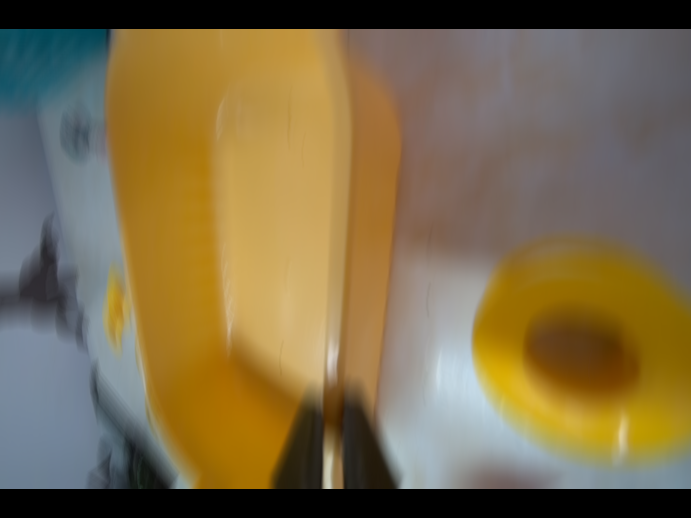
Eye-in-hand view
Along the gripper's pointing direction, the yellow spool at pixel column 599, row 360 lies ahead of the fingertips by 12 mm.
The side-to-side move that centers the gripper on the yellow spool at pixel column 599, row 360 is 95 mm to the right.
